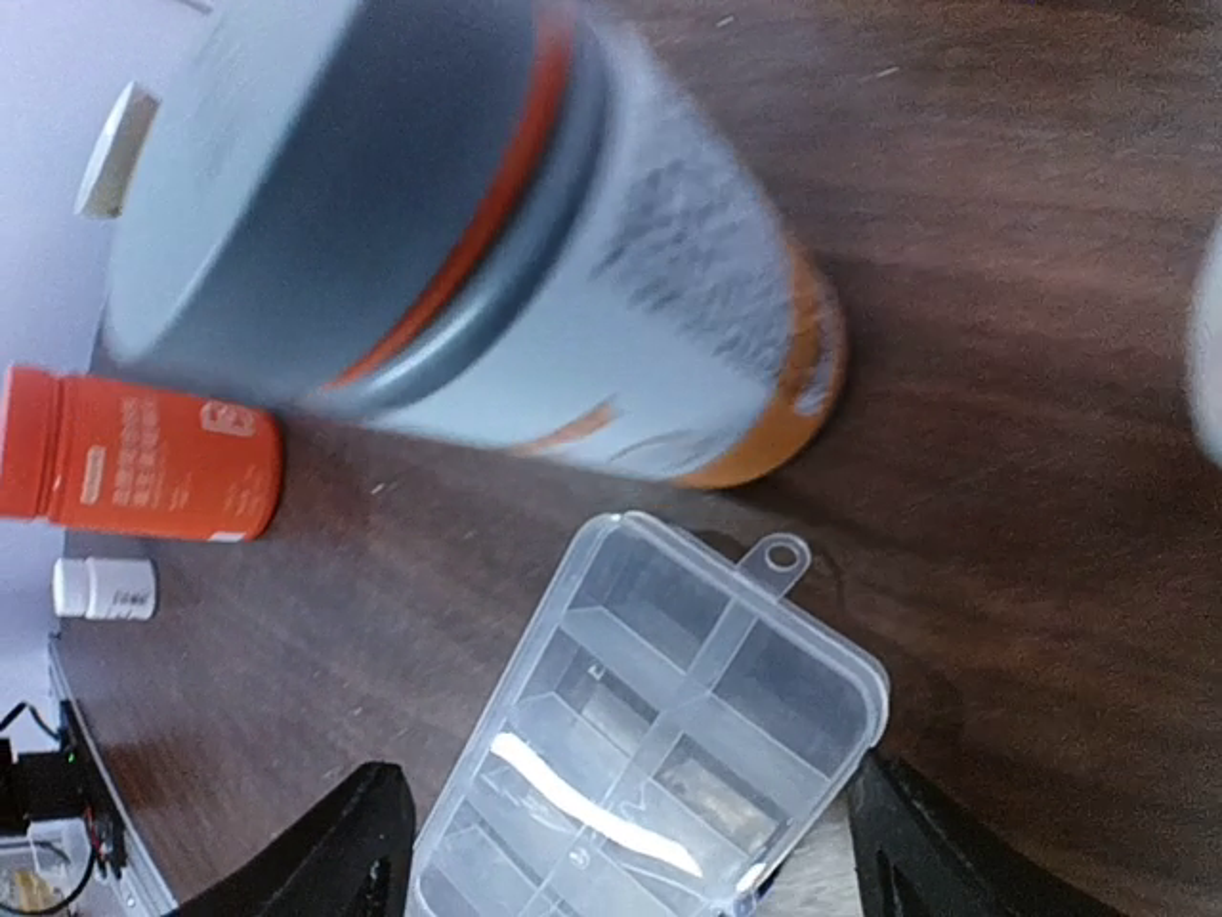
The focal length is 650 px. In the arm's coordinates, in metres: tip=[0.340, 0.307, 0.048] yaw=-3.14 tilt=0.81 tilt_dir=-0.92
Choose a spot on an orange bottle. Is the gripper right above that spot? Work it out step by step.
Orange bottle: at (100, 453)
Spot straight below the gripper: (711, 758)
Error right in the picture ≈ -0.167 m
Error up in the picture ≈ 0.069 m
Picture right, in the arm's axes = (cos(yaw), sin(yaw)) = (cos(-3.14), sin(-3.14)) = (-1.000, -0.002)
Picture up, in the arm's axes = (-sin(yaw), cos(yaw)) = (0.002, -1.000)
Move = error right * picture right + error up * picture up = -0.167 * (-1.000, -0.002) + 0.069 * (0.002, -1.000) = (0.167, -0.069) m
Goal = tip + move = (0.340, 0.307) + (0.167, -0.069) = (0.507, 0.238) m
Distance to move = sqrt(0.167^2 + (-0.069)^2) = 0.181 m
Lined up (within 0.02 m)? 0.181 >= 0.02, so no
